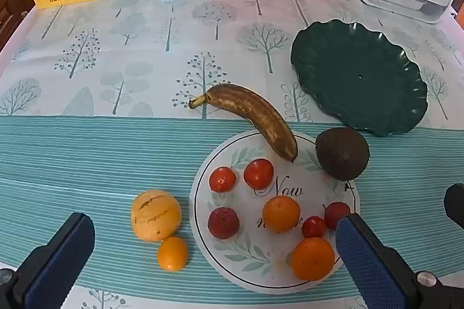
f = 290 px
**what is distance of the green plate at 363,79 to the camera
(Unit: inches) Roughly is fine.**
16 inches

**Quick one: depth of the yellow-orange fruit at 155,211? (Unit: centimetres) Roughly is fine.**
27 centimetres

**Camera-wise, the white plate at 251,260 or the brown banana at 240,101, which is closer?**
The white plate

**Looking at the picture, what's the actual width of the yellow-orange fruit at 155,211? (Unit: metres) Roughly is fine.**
0.05 metres

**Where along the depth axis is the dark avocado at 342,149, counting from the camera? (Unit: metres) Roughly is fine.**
0.30 metres

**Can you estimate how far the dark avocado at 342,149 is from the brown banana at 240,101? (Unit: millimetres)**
140 millimetres

